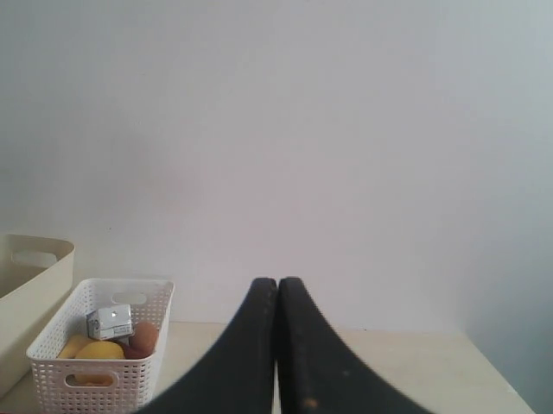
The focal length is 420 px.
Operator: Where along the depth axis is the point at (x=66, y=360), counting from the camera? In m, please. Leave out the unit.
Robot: 0.488
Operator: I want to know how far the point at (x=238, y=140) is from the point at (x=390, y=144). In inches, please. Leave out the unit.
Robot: 9.4
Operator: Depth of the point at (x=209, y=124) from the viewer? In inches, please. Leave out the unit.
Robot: 25.9
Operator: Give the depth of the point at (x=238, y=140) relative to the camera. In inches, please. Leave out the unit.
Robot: 26.2
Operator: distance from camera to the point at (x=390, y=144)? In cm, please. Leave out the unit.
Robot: 67.4
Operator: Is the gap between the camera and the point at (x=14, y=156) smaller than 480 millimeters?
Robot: no
